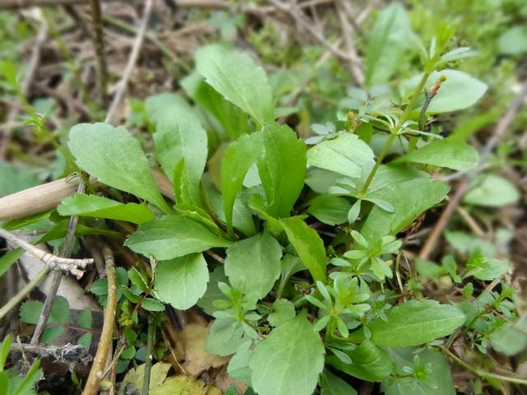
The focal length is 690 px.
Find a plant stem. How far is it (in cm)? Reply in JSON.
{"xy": [394, 132], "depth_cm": 34.7}
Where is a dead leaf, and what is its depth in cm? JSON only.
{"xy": [198, 350], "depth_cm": 37.1}
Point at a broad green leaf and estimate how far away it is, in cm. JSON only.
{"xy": [173, 238], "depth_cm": 35.7}
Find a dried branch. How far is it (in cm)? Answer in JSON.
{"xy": [58, 273], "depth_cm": 36.2}
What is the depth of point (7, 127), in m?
0.588
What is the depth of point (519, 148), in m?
0.584
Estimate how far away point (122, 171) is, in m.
0.377
